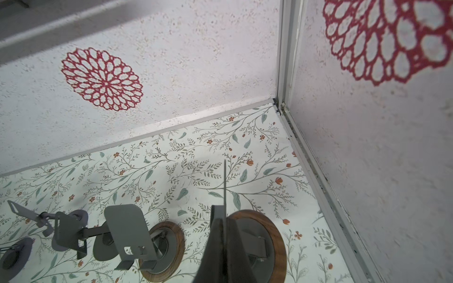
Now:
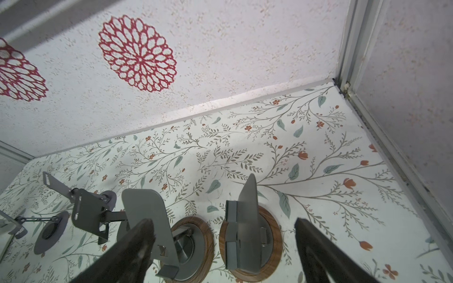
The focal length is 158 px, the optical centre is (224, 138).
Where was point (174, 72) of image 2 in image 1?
[140, 94]
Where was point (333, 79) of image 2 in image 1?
[273, 99]
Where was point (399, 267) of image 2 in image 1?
[302, 231]
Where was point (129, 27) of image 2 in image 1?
[94, 57]
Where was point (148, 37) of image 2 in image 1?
[115, 66]
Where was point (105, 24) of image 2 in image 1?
[69, 54]
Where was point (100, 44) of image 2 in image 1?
[63, 70]
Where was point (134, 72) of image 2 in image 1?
[100, 94]
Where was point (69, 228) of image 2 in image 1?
[34, 254]
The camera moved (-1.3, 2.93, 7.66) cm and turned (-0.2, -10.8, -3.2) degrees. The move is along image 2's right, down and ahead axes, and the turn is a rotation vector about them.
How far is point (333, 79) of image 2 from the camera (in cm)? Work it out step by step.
In image 1: (273, 99)
Lens distortion: small
With the camera's turn undone = (273, 99) rotated by (0.2, 10.8, 3.2) degrees = (311, 99)
Shift in x = 311 − 333 = -22 px
Pixels from centre = 311 − 224 = 87 px
Depth = (focal length × move right − pixels from centre × move ahead) ÷ shift = (158 × (-1.3) − 87 × 7.66) ÷ (-22) = (-205.4 − 666.42) ÷ (-22) = -871.82 ÷ (-22) = 39.6 cm
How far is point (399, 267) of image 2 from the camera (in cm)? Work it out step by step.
In image 1: (302, 231)
Lens distortion: small, but non-square pixels can throw off triangulation
Estimated depth ≈ 17.7 cm
